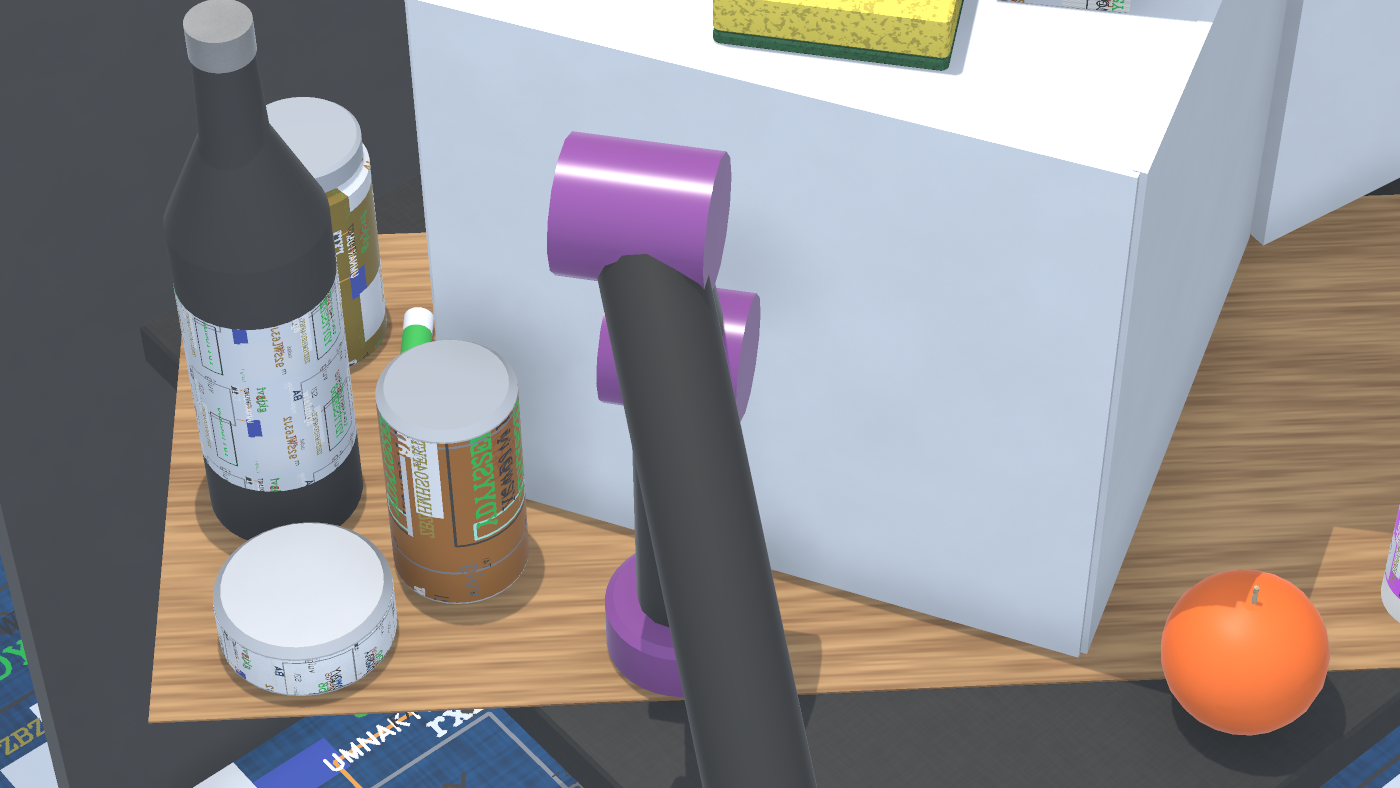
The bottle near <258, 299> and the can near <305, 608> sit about 0.15 m from each other.
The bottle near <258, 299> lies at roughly 1.46 m from the camera.
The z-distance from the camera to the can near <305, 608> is 1.51 m.
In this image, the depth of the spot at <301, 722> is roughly 2.38 m.
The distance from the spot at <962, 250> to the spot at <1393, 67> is 0.42 m.
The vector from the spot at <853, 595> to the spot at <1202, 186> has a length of 0.26 m.
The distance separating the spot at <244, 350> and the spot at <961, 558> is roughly 0.35 m.
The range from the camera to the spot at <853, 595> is 1.56 m.
